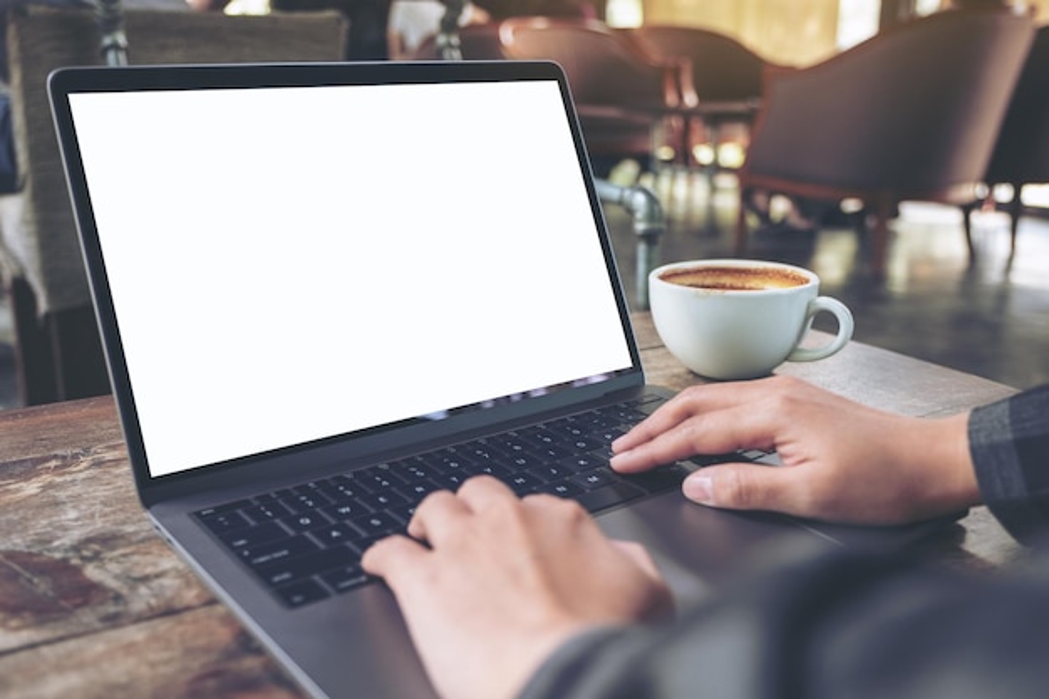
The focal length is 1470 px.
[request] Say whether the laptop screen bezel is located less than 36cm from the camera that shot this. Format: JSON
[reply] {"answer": false}
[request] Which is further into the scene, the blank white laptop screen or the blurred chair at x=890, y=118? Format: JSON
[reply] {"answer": "blurred chair"}
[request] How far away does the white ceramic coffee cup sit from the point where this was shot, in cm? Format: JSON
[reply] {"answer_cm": 85.3}
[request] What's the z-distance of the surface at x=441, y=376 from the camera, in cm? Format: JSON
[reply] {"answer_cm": 77.2}
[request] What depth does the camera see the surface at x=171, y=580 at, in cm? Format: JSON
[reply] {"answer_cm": 62.1}
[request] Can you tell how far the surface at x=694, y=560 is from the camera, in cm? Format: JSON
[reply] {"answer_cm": 63.1}
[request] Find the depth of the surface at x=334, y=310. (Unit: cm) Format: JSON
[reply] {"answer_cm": 74.8}
